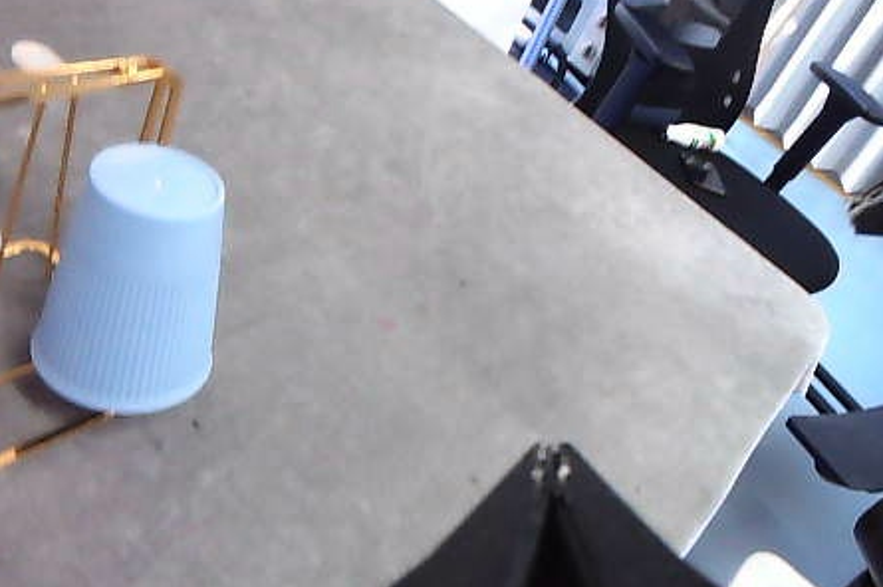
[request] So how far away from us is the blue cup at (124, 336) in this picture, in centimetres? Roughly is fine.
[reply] 41 cm
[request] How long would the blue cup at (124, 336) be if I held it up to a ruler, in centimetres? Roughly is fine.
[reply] 13 cm
